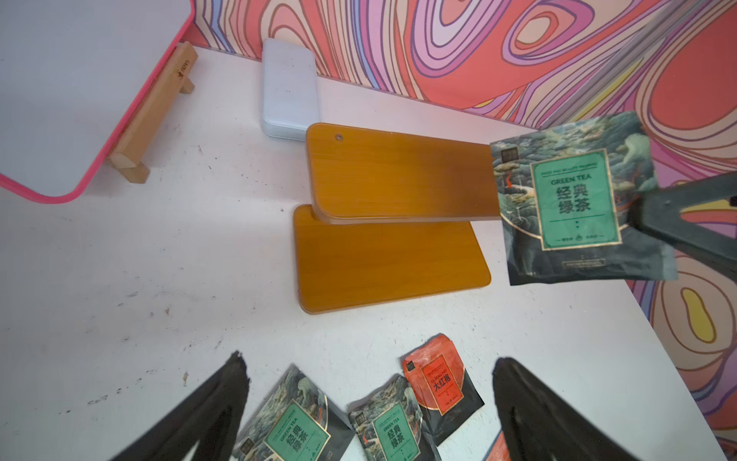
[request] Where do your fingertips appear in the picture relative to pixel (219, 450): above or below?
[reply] above
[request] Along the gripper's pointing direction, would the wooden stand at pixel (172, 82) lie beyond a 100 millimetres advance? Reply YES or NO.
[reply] YES
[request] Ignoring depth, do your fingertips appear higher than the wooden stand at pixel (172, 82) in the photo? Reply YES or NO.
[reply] NO
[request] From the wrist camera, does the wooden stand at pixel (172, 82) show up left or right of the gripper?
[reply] left
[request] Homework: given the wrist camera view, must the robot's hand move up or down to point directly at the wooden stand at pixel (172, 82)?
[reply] up
